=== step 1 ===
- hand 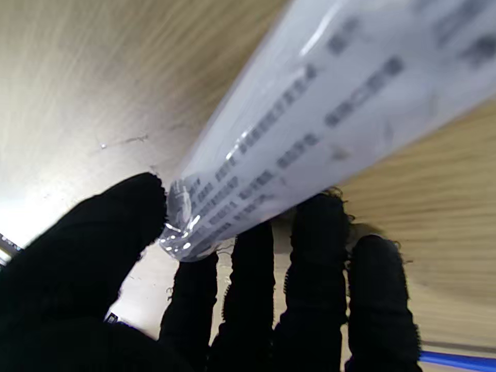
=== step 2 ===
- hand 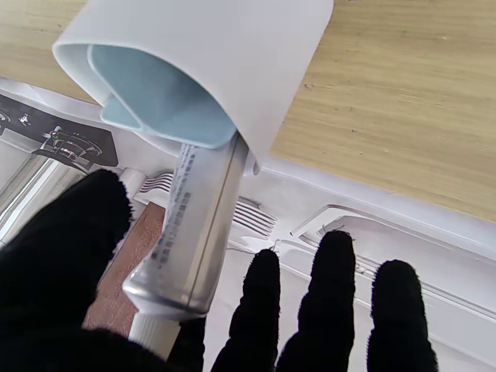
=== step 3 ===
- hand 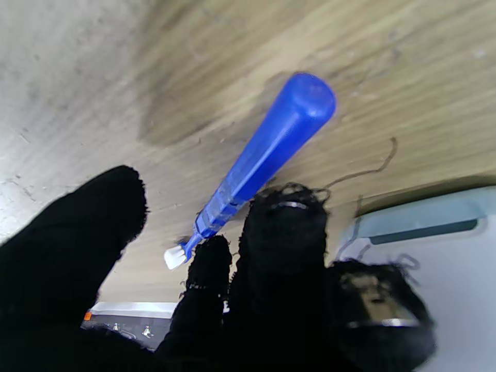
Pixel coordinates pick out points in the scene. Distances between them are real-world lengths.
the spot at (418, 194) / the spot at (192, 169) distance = 9.5 cm.
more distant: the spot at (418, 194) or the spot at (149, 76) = The spot at (418, 194).
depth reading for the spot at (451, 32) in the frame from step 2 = 15.8 cm.
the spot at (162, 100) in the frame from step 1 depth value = 10.3 cm.
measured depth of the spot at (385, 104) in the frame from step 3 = 8.0 cm.
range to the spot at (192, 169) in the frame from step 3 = 11.8 cm.
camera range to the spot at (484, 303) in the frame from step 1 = 10.6 cm.
